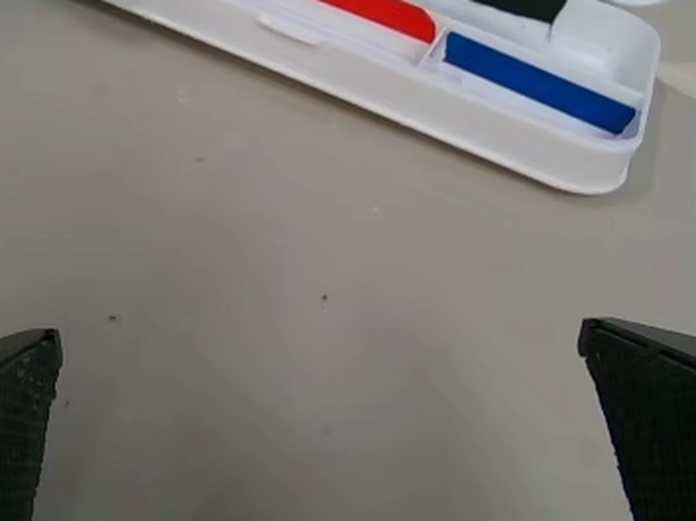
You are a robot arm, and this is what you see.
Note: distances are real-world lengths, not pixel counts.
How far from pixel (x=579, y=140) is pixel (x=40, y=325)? 13.8 cm.
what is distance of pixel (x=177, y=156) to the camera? 19.8 cm.
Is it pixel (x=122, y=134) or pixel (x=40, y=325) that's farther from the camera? Pixel (x=122, y=134).
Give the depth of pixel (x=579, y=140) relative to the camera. 20.4 cm.
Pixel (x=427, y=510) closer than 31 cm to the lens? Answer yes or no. Yes.
